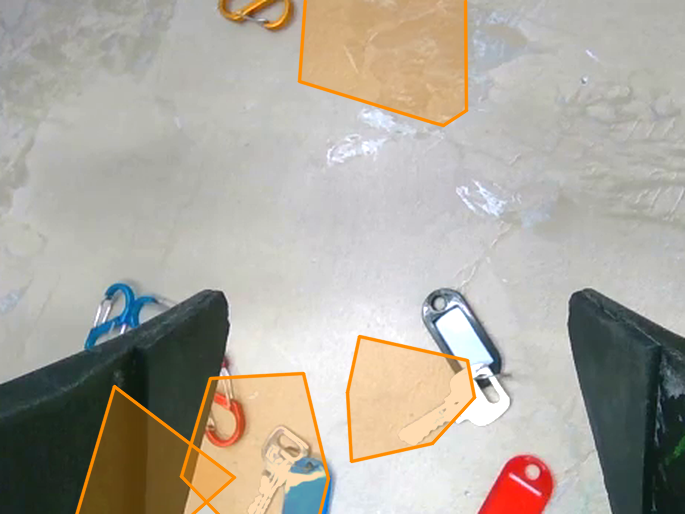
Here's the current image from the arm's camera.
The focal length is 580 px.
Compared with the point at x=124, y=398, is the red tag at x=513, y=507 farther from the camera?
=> yes
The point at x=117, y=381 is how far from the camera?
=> Relative to the camera, the point at x=117, y=381 sits at a depth of 9.8 cm.
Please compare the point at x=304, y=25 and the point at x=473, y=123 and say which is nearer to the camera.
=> In the depth comparison of the point at x=304, y=25 and the point at x=473, y=123, the closer one is the point at x=473, y=123.
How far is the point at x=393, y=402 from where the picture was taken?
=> The point at x=393, y=402 has a depth from the camera of 27.1 cm.
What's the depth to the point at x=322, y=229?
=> In camera coordinates, the point at x=322, y=229 has a depth of 30.1 cm.
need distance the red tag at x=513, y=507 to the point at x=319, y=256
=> Straight-line distance, the red tag at x=513, y=507 to the point at x=319, y=256: 14.7 cm.
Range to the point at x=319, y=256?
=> The camera sees the point at x=319, y=256 at a depth of 30.0 cm.
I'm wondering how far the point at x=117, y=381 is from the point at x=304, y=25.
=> The actual distance between the point at x=304, y=25 and the point at x=117, y=381 is close to 27.5 cm.
